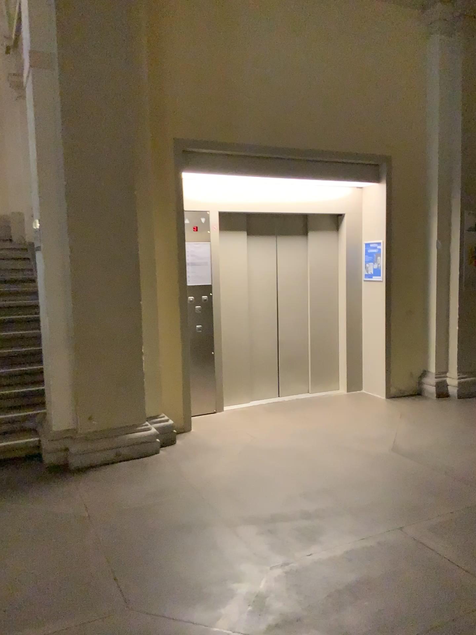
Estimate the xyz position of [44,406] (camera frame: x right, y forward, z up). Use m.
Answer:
(-1.58, 4.30, -0.74)

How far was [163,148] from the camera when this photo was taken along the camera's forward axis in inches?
188

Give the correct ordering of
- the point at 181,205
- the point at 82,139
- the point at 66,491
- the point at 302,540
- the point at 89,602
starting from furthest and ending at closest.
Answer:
the point at 181,205
the point at 82,139
the point at 66,491
the point at 302,540
the point at 89,602

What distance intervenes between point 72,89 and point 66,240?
1.14 m

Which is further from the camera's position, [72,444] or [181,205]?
[181,205]

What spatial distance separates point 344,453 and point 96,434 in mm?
2006

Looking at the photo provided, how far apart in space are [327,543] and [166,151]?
3.51 m

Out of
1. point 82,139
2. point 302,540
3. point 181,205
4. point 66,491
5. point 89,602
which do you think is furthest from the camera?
point 181,205

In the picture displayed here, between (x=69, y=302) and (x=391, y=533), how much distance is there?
285 centimetres

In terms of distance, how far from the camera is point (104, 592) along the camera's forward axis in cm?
254

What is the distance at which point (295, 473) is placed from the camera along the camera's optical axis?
3893 mm

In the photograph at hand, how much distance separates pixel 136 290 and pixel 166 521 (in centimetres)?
189

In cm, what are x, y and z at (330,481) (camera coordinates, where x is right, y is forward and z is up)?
(64, 374, -117)

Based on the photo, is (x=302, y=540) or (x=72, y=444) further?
(x=72, y=444)

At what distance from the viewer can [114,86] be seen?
4137 mm

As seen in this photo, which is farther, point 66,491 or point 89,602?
point 66,491

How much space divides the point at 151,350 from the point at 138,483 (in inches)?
49.1

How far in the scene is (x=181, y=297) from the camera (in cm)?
487

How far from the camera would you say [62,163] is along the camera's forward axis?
4.11 metres

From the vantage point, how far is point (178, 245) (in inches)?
190

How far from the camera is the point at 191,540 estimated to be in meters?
2.98

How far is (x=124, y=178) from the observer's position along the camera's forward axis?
167 inches

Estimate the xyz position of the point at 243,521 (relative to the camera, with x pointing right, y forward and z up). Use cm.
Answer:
(2, 319, -124)
